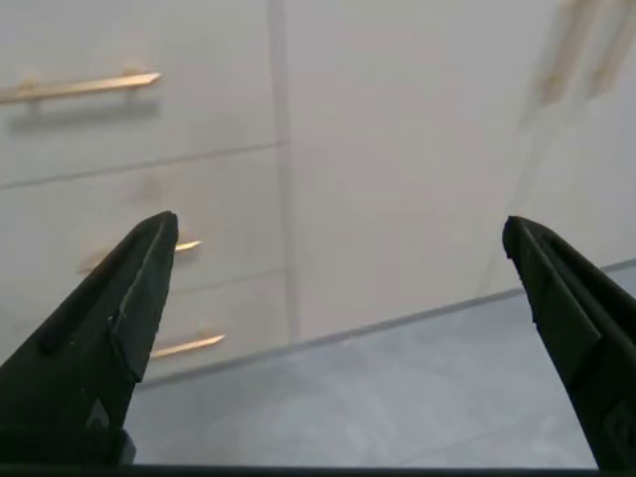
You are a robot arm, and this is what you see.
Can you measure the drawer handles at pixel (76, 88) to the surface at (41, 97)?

approximately 3.5 centimeters

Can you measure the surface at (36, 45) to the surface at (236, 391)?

approximately 71.8 centimeters

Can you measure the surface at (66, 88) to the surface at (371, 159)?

approximately 39.7 centimeters

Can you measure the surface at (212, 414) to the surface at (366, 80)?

approximately 70.0 centimeters

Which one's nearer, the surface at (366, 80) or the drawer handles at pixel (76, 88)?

the drawer handles at pixel (76, 88)

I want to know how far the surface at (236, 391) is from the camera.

approximately 90.6 centimeters

